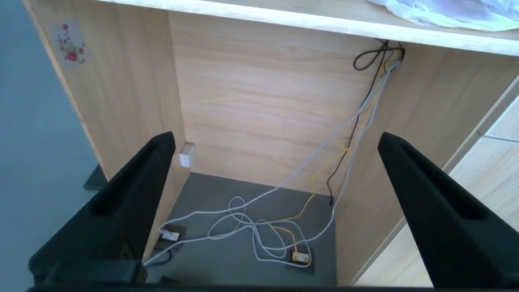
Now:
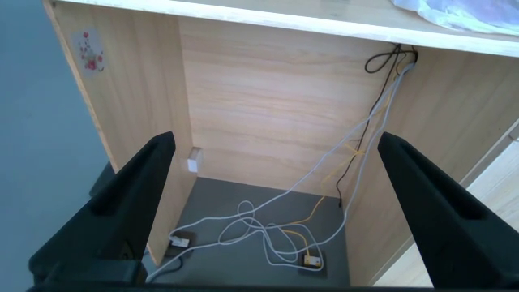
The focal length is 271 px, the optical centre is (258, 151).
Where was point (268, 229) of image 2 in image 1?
[257, 225]
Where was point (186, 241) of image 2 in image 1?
[176, 234]
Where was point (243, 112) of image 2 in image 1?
[234, 108]
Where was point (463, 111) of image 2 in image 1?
[440, 107]
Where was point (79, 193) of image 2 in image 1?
[74, 185]
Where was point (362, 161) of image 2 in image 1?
[352, 158]
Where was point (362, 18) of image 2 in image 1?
[325, 10]
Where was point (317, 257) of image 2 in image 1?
[305, 254]
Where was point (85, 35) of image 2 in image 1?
[65, 27]
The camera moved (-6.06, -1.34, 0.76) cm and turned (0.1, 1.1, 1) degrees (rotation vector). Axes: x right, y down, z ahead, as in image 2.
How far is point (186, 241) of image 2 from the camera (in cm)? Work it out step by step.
Same point in image 1: (176, 234)
Lens distortion: small
Without the rotation = (176, 234) rotated by (-0.1, -1.1, -1) degrees = (172, 236)
Disparity in x = 172 - 186 = -14 px
Pixels from centre = 172 - 258 = -86 px
Depth = (focal length · move right - pixels from centre · move ahead) / disparity = (271 · (-6.06) - (-86) · 0.76) / (-14) = (-1642.26 - (-65.36)) / (-14) = -1576.9 / (-14) = 112.6 cm
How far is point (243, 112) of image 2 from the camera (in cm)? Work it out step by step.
Same point in image 1: (234, 108)
Lens distortion: small
Without the rotation = (234, 108) rotated by (-0.1, -1.1, -1) degrees = (228, 109)
Disparity in x = 228 - 243 = -15 px
Pixels from centre = 228 - 258 = -30 px
Depth = (focal length · move right - pixels from centre · move ahead) / disparity = (271 · (-6.06) - (-30) · 0.76) / (-15) = (-1642.26 - (-22.8)) / (-15) = -1619.46 / (-15) = 108.0 cm
